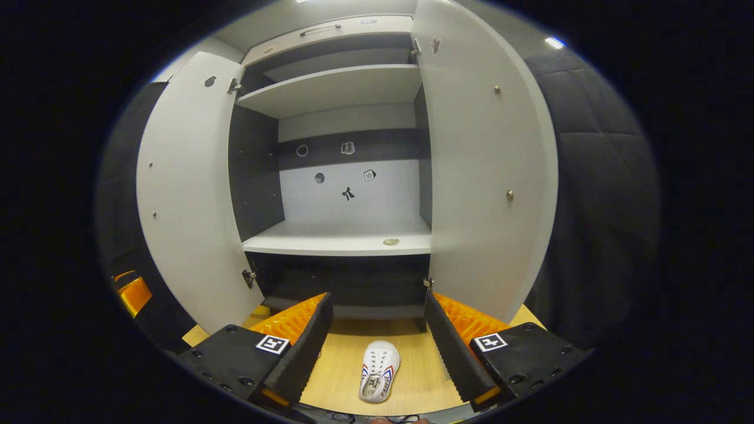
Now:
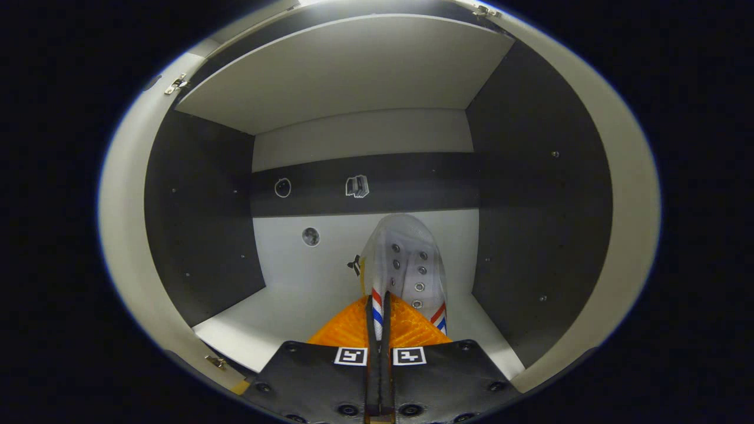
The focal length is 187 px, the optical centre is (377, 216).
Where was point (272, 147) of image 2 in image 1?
[291, 127]
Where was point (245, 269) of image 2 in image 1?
[275, 203]
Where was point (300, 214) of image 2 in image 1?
[313, 165]
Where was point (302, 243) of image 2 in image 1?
[314, 182]
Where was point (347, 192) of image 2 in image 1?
[342, 151]
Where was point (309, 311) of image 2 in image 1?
[320, 222]
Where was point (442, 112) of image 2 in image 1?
[397, 104]
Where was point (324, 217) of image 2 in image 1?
[328, 166]
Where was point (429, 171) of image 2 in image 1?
[387, 138]
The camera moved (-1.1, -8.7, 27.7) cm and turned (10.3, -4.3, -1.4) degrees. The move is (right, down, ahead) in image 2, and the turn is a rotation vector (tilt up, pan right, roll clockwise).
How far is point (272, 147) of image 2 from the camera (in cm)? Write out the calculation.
In image 1: (291, 127)
Lens distortion: too large to triangulate
Estimated depth ≈ 35.5 cm
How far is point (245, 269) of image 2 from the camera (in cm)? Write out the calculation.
In image 1: (275, 203)
Lens distortion: too large to triangulate
Estimated depth ≈ 33.4 cm
